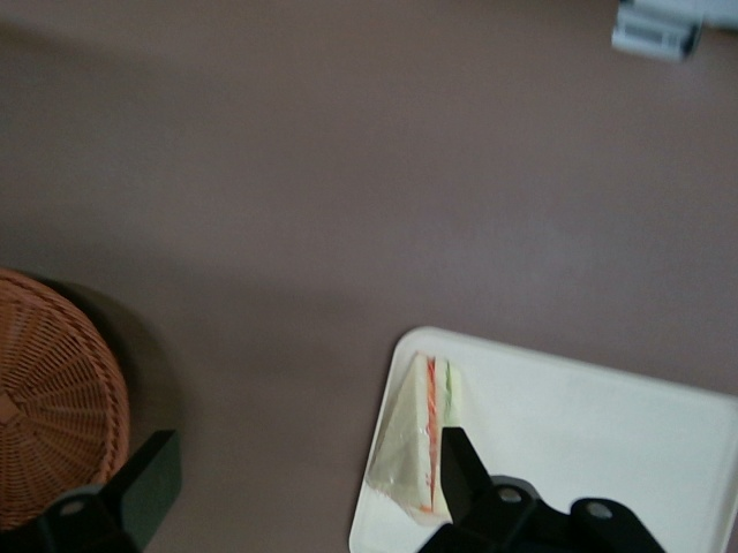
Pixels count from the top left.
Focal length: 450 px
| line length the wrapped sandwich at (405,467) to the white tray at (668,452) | 267 millimeters |
